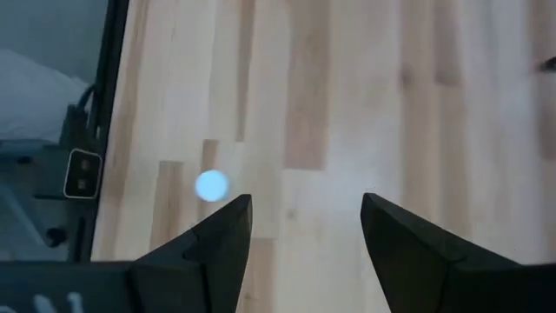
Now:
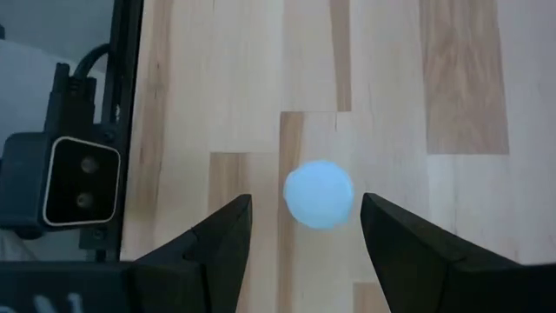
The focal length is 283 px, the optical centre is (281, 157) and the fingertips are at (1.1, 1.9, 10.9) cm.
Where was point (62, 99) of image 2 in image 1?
[70, 124]
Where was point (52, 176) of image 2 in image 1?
[69, 171]
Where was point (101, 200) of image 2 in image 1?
[89, 185]
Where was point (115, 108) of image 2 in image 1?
[96, 127]
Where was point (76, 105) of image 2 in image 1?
[79, 129]
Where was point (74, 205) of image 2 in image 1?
[77, 187]
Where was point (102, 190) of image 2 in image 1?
[91, 179]
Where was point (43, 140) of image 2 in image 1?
[64, 150]
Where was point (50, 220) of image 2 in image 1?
[67, 194]
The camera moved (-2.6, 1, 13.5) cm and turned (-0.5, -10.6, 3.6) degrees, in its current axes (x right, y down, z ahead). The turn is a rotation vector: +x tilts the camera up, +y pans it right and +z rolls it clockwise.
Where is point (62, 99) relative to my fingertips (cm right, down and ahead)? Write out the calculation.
Same point in image 1: (70, 124)
Lens distortion: small
Corrected for the turn = (70, 124) rotated by (0.5, 10.6, -3.6) degrees = (141, 136)
Parallax in x = 141 - 62 = 79 px
Pixels from centre = 141 - 281 = -140 px
Depth = (focal length × move right - pixels from centre × move ahead) / parallax = (283 × (-2.6) - (-140) × 13.5) / 79 = (-735.8 - (-1890)) / 79 = 1154.2 / 79 = 14.6 cm
Right of the camera ≈ -11.5 cm
Down from the camera ≈ -3.0 cm
Offset = (right, down, depth) - fingertips = (-11.5, -3.0, 14.6) - (1.1, 1.9, 10.9) = (-12.6, -4.9, 3.7) cm
Is that point where the fingertips would close? no
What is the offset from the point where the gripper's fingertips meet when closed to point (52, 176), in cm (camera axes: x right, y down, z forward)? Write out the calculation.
Same point in image 1: (69, 171)
Lens distortion: small
Corrected for the turn = (69, 171) rotated by (0.5, 10.6, -3.6) degrees = (143, 177)
Parallax in x = 143 - 52 = 91 px
Pixels from centre = 143 - 281 = -138 px
Depth = (focal length × move right - pixels from centre × move ahead) / parallax = (283 × (-2.6) - (-138) × 13.5) / 91 = (-735.8 - (-1863)) / 91 = 1127.2 / 91 = 12.4 cm
Right of the camera ≈ -10.2 cm
Down from the camera ≈ 0.9 cm
Offset = (right, down, depth) - fingertips = (-10.2, 0.9, 12.4) - (1.1, 1.9, 10.9) = (-11.3, -1.0, 1.5) cm
Is that point where the fingertips would close? no
